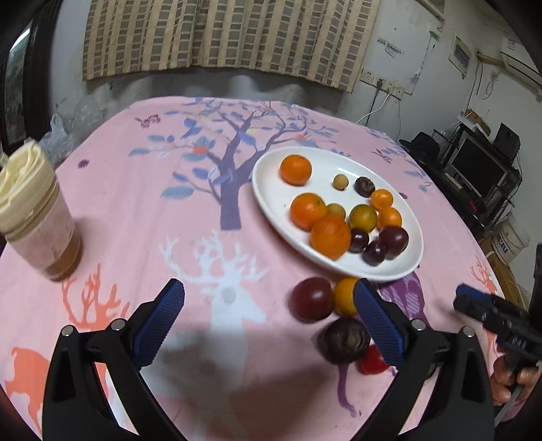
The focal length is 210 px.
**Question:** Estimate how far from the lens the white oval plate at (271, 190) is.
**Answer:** Its depth is about 26.9cm.

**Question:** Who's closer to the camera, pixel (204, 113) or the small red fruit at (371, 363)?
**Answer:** Pretty sure it's the small red fruit at (371, 363).

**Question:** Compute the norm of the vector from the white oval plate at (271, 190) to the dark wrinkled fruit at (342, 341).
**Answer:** It comes to 19.6cm.

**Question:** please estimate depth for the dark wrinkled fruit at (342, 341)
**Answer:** Depth: 14.0cm.

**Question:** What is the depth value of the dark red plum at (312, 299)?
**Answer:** Approximately 15.2cm.

